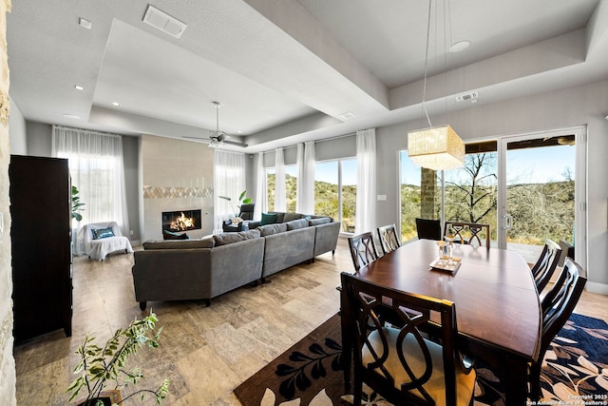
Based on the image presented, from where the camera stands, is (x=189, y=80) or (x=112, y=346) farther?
(x=189, y=80)

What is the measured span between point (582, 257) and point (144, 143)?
8298mm

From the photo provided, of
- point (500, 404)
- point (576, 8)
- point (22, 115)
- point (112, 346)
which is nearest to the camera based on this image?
point (112, 346)

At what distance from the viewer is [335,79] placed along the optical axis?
2.94 metres

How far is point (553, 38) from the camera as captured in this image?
8.73ft

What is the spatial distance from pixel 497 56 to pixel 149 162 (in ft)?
22.5

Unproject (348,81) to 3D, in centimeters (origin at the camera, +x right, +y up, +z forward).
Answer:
(57, 156, 300)

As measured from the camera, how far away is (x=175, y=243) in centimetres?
270

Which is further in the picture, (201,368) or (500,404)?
(201,368)

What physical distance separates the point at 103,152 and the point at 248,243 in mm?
4926

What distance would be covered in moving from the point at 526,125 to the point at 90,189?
8406 millimetres

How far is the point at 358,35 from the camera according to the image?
2656mm

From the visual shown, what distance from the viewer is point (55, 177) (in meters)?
2.20

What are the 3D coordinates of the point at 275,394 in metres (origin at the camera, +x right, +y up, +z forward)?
(-0.19, -1.31, 1.60)

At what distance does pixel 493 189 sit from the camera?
3.84m

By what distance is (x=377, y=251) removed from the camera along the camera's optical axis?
2551mm

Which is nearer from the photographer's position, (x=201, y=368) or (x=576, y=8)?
(x=201, y=368)

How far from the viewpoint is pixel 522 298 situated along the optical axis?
1403 mm

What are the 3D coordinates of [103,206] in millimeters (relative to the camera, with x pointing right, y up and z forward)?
(-4695, -89, 5441)

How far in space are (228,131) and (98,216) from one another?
3.76 metres

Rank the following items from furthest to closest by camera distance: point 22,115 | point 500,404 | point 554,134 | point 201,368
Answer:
point 22,115 → point 554,134 → point 201,368 → point 500,404

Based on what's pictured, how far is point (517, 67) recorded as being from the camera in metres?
2.89

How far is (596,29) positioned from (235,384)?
4.48 m
